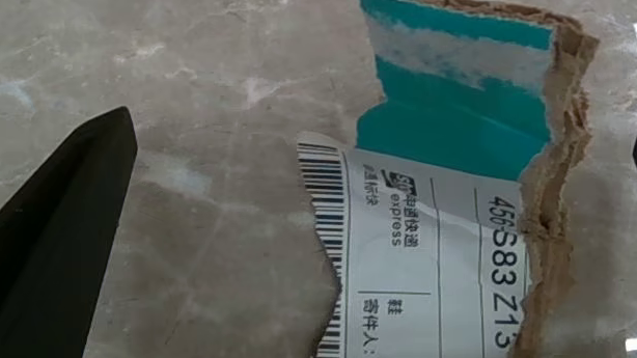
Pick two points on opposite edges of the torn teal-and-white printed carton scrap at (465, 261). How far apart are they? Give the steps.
Actual span ≈ 5.5 cm
Opposite edges: (320, 241), (565, 276)
Span in the image = √((565 - 320)² + (276 - 241)²) = 247 px
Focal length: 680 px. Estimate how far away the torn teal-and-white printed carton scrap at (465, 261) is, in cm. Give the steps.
Distance from the camera = focal length × actual span / span in the image = 680 × 5.5 / 247 = 15.1 cm
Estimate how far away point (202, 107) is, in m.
0.16
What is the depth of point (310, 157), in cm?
15.5
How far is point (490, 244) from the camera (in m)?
0.15
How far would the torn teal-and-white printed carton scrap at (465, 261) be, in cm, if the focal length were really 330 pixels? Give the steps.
Distance from the camera = focal length × actual span / span in the image = 330 × 5.5 / 247 = 7.3 cm
